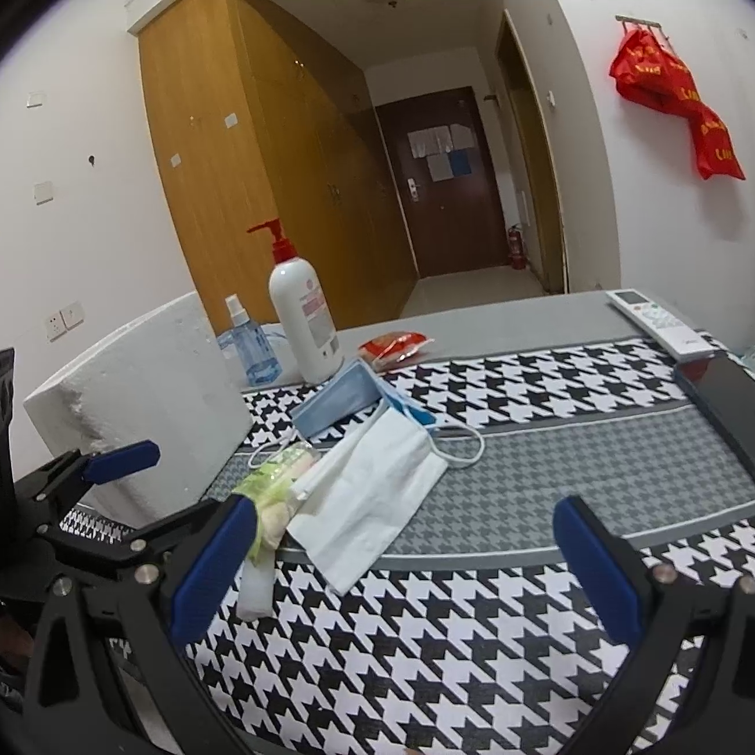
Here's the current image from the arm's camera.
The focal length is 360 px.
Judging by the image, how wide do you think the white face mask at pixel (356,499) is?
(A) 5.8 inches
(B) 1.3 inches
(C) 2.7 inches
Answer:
C
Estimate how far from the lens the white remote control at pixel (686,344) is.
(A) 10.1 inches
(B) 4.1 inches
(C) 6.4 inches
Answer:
A
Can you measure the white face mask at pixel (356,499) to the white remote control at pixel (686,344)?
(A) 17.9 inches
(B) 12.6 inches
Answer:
B
